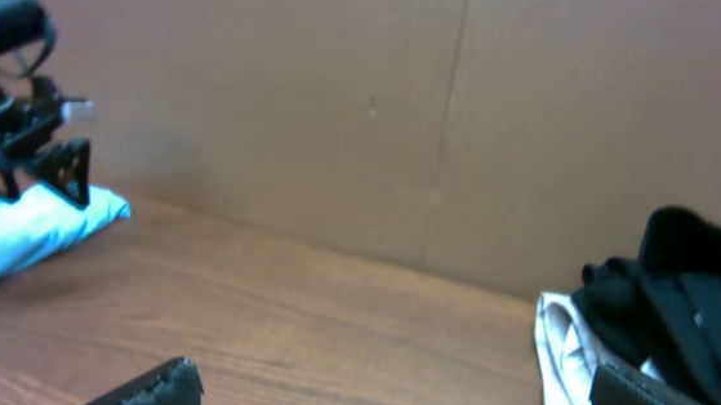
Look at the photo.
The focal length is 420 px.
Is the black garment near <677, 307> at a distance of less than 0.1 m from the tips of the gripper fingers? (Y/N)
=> N.
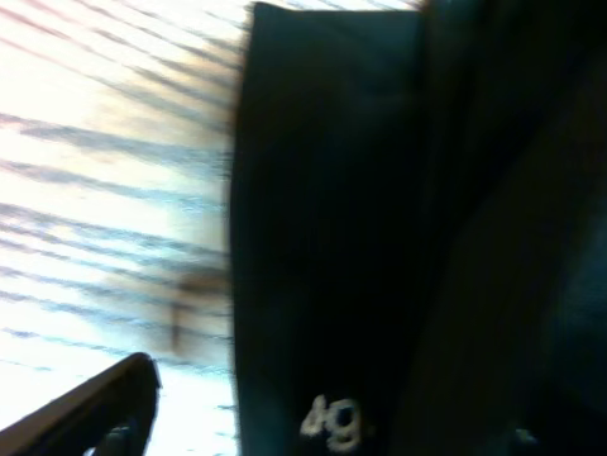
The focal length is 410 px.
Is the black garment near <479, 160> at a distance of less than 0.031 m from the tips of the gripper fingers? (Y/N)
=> N.
